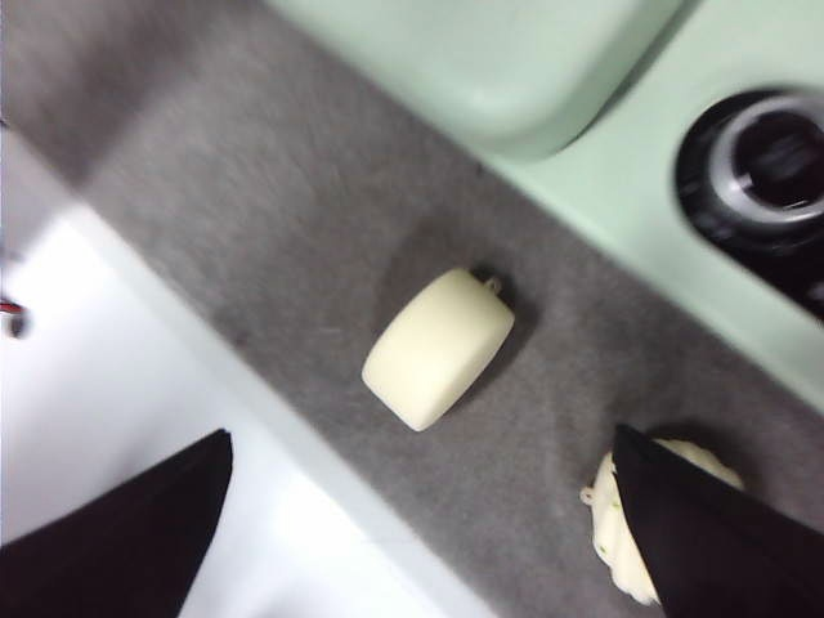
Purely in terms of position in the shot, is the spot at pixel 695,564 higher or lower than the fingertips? Lower
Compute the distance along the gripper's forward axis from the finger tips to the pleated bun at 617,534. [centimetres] About 5.4 centimetres
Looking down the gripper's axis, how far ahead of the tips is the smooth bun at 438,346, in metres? About 0.087 metres
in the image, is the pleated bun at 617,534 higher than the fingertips No
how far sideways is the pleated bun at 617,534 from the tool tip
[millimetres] 66 millimetres right
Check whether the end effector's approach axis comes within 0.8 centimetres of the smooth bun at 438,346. No
